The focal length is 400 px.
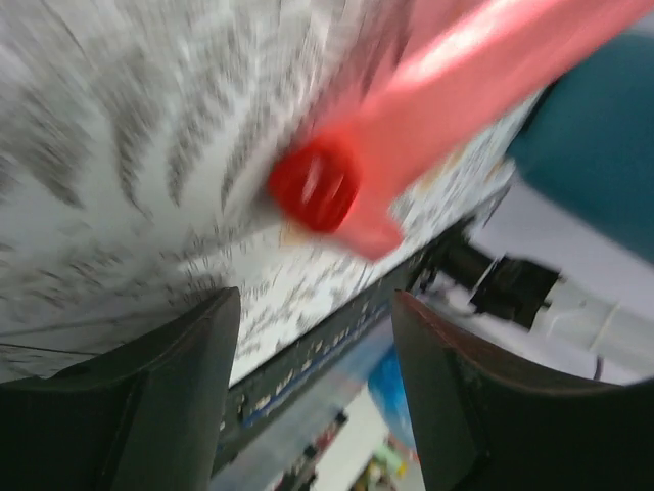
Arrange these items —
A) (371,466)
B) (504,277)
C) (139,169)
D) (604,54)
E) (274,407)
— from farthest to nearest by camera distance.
(371,466)
(504,277)
(604,54)
(274,407)
(139,169)

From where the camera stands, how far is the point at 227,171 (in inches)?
4.44

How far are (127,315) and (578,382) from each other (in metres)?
0.111

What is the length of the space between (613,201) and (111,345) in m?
0.496

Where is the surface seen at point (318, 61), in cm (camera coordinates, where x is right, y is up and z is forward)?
(0.0, 5.4, 11.5)

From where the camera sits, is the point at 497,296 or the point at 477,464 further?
the point at 497,296

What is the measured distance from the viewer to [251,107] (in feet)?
0.346

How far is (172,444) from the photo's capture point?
8.5cm

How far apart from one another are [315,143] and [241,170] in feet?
0.086

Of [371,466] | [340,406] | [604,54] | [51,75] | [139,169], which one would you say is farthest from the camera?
[371,466]

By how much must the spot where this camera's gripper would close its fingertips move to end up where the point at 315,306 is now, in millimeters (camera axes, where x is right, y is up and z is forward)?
(-1, -18, 103)

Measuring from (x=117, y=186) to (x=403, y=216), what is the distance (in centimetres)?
22.9

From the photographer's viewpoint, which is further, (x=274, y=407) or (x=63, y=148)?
(x=274, y=407)

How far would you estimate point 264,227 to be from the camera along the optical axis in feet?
0.482

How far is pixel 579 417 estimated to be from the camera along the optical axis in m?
0.047

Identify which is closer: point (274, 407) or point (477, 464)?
point (477, 464)

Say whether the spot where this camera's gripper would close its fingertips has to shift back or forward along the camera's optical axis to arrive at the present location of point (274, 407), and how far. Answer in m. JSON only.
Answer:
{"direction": "forward", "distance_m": 0.189}

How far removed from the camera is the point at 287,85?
11.1 centimetres

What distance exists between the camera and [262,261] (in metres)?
0.162

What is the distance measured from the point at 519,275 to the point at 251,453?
0.380 m

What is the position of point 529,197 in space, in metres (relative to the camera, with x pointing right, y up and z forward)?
(0.401, 0.098, 0.758)

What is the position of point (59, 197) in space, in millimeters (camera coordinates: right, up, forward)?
(-51, 10, 78)

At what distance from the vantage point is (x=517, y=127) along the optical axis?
0.451m

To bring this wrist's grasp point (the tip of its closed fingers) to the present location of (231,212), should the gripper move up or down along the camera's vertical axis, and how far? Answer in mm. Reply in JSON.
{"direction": "up", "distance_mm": 30}

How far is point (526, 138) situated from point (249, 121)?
452 mm

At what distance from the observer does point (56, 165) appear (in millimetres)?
74

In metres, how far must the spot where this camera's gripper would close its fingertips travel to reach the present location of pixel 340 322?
0.212
